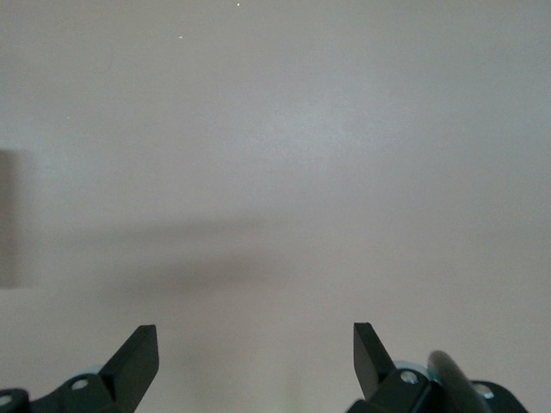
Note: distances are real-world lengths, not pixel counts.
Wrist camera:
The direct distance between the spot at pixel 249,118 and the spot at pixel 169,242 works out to 0.268 meters.
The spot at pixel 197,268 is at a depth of 0.618 meters.
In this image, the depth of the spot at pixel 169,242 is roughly 0.611 meters.
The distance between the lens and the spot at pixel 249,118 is 0.592 meters.
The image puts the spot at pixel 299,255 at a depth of 0.623 meters.
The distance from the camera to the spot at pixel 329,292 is 0.634 meters.
